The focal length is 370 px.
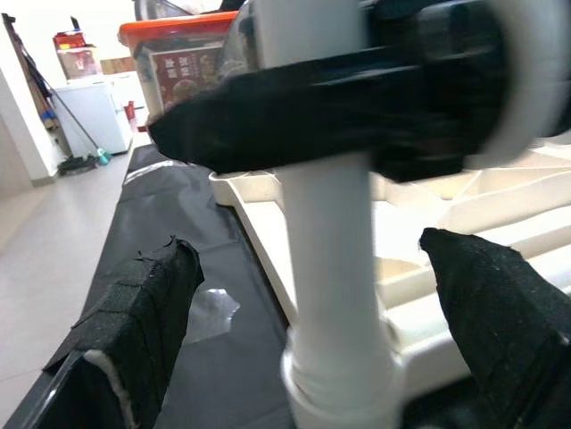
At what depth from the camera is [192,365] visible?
0.239 m

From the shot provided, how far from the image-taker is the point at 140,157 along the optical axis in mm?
750

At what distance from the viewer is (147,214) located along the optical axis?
478 mm

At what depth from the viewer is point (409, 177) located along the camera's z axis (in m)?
0.110

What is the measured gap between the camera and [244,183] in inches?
18.21

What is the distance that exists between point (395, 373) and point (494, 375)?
0.100 meters

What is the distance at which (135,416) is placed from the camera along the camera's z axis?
0.217ft

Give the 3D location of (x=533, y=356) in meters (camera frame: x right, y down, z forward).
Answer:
(0.042, 0.024, 0.062)

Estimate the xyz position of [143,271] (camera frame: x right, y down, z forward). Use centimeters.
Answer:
(-3.1, 1.2, 7.9)

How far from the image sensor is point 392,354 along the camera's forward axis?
164 mm

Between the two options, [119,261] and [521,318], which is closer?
[521,318]

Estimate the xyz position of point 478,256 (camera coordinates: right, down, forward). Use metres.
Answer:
(0.043, 0.010, 0.080)

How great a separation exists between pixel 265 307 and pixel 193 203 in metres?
0.251

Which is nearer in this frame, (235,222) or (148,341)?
(148,341)

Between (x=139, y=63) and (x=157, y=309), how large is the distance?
1.181 meters

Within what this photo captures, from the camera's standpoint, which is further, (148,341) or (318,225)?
(318,225)

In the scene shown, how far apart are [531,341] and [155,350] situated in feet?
0.229

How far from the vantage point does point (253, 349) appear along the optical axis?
245mm

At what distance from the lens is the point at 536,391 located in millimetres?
62

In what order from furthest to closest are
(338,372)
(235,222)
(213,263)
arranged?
1. (235,222)
2. (213,263)
3. (338,372)

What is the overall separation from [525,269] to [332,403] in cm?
11.2

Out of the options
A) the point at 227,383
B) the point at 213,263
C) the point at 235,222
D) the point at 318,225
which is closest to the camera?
the point at 318,225
